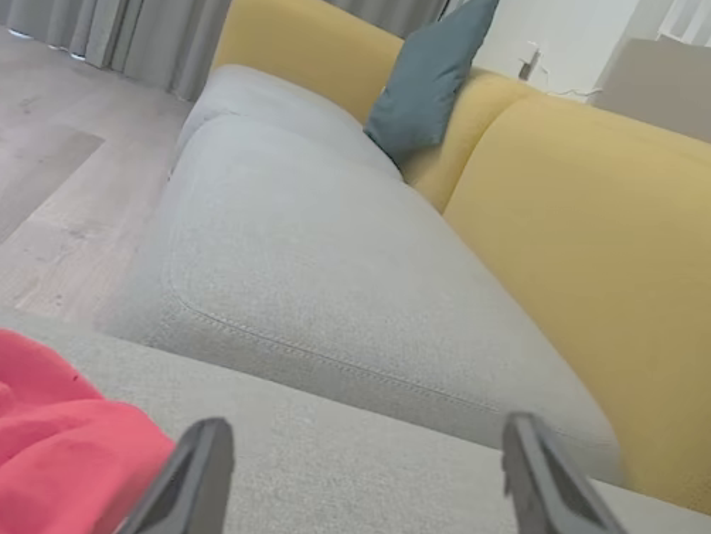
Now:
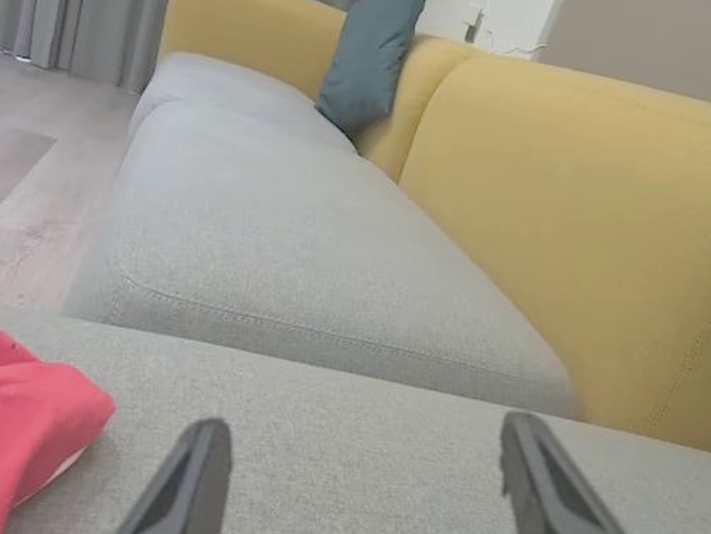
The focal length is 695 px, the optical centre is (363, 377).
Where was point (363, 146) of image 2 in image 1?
[410, 175]
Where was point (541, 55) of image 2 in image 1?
[598, 100]
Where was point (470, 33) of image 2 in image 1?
[525, 70]
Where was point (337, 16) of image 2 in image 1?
[394, 42]
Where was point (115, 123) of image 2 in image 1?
[163, 129]
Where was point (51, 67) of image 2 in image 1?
[105, 67]
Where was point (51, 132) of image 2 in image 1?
[100, 132]
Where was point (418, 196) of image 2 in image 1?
[463, 230]
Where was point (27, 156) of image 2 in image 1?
[75, 154]
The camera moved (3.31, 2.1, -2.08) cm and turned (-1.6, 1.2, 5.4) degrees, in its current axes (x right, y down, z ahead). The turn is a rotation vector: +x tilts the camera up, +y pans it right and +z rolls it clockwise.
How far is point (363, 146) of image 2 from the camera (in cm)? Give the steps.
Same point in image 1: (410, 175)
Lens distortion: small
Corrected for the turn = (410, 175) rotated by (1.6, -1.2, -5.4) degrees = (375, 151)
Disparity in x = 375 - 363 = 12 px
Pixels from centre = 375 - 363 = 12 px
Depth = (focal length * move right - pixels from centre * move ahead) / disparity = (695 * 3.31 - 12 * (-2.08)) / 12 = (2300.45 - (-24.96)) / 12 = 2325.41 / 12 = 193.8 cm
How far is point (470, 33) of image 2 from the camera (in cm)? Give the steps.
Same point in image 1: (525, 70)
Lens distortion: small
Corrected for the turn = (525, 70) rotated by (1.6, -1.2, -5.4) degrees = (481, 34)
Disparity in x = 481 - 470 = 11 px
Pixels from centre = 481 - 363 = 118 px
Depth = (focal length * move right - pixels from centre * move ahead) / disparity = (695 * 3.31 - 118 * (-2.08)) / 11 = (2300.45 - (-245.44)) / 11 = 2545.89 / 11 = 231.4 cm
